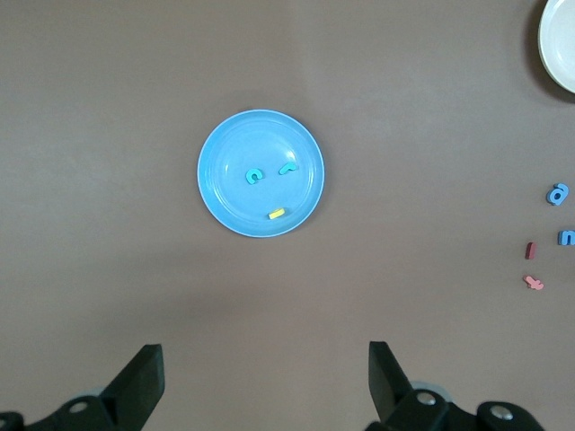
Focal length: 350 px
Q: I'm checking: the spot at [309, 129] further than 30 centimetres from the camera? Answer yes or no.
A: yes
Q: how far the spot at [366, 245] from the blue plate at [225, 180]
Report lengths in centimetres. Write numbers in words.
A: twenty-six centimetres
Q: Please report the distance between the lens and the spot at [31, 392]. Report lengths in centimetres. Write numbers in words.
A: sixty-one centimetres
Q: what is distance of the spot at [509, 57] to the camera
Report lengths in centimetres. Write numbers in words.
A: fifty-four centimetres
